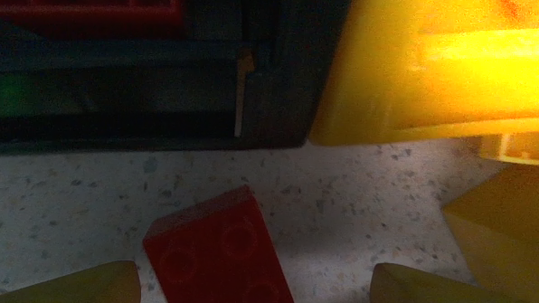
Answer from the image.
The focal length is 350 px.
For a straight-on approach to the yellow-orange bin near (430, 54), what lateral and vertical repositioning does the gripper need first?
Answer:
Right: 3.1 cm, up: 6.0 cm
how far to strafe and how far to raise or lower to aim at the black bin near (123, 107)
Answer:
Left: 2.5 cm, up: 5.0 cm
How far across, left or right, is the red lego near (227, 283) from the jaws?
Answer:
Left: 0.7 cm
